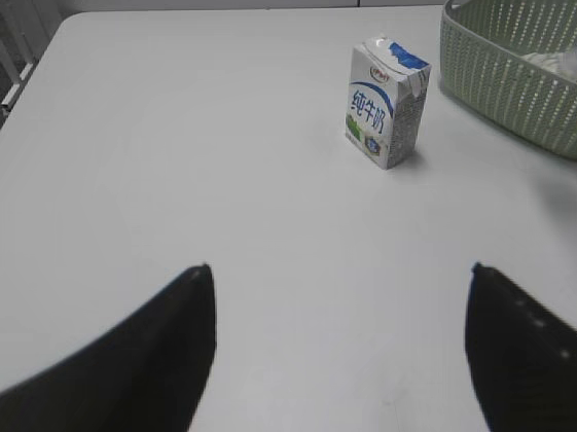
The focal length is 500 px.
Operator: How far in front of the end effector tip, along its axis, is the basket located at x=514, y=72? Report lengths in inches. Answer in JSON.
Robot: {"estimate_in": 15.0}
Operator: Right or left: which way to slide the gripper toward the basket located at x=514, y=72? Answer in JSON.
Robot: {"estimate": "right"}
